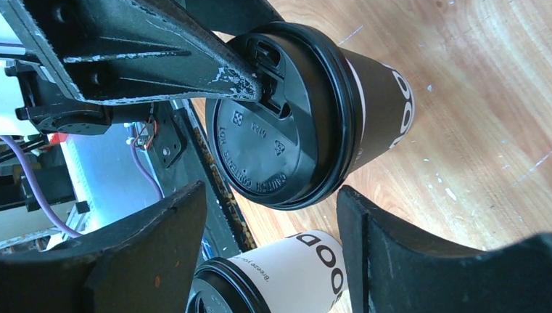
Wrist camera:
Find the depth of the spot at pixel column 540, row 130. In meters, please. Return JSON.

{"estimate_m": 0.163}

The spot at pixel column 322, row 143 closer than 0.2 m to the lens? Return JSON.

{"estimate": true}

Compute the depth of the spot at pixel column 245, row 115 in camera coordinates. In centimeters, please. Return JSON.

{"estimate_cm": 14.5}

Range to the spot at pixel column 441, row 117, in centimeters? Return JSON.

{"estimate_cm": 19.7}

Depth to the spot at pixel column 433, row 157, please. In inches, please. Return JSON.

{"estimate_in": 8.0}

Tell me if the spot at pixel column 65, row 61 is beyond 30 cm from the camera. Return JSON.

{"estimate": false}

